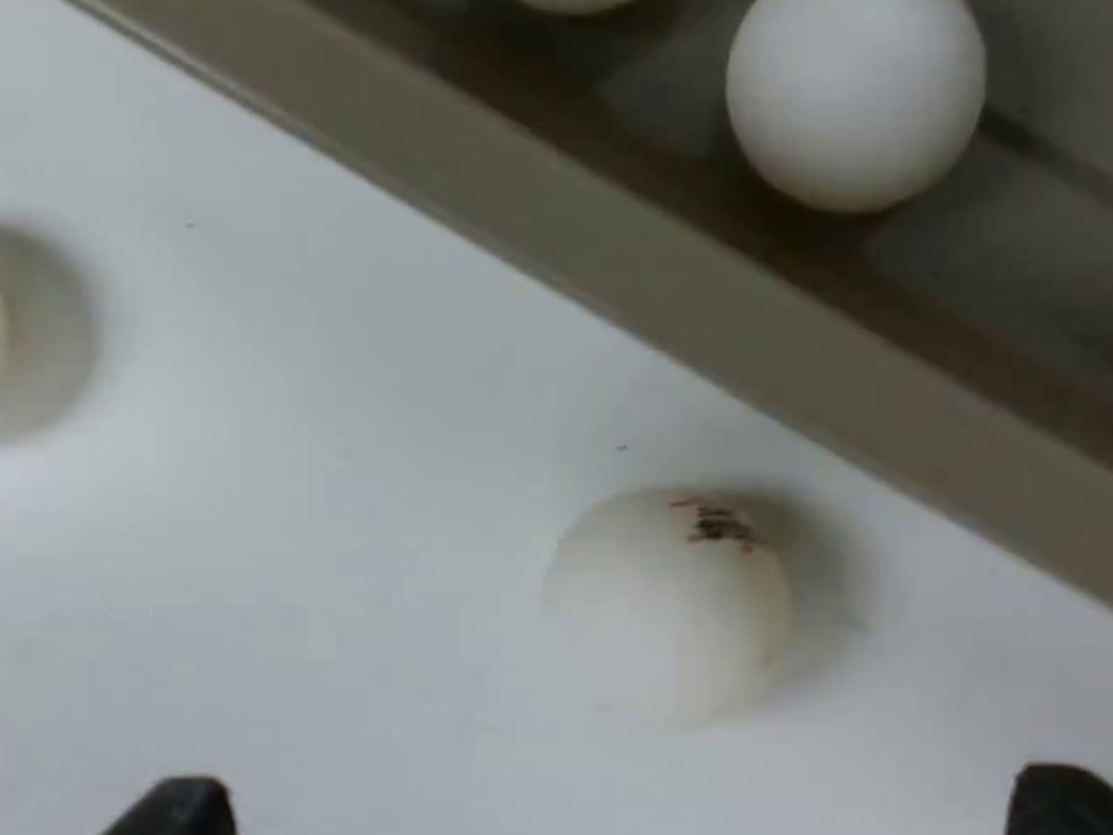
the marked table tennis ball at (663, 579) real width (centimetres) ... 3.8
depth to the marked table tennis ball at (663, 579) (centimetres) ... 24.0
